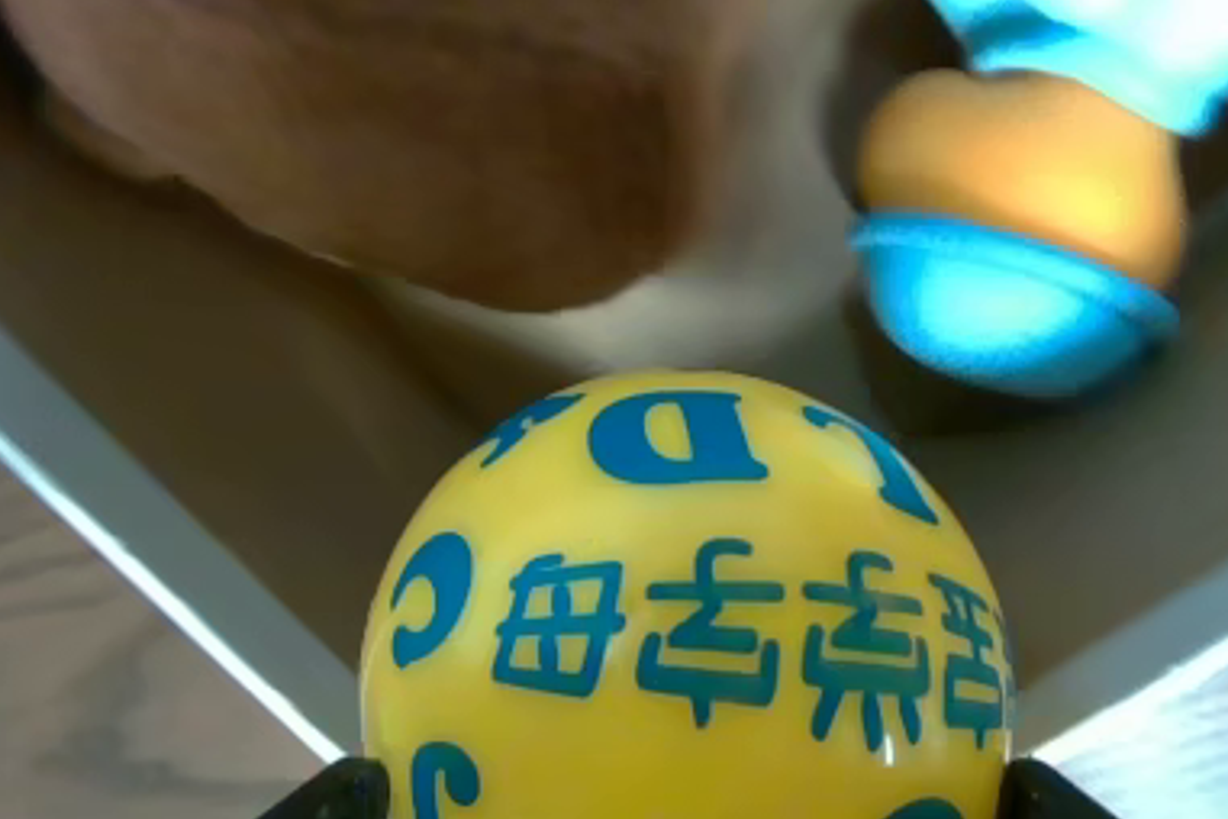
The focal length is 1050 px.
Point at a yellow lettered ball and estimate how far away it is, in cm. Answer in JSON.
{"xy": [688, 681], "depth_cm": 8.1}
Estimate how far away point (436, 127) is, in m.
0.122
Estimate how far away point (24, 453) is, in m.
0.107
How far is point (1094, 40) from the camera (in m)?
0.147
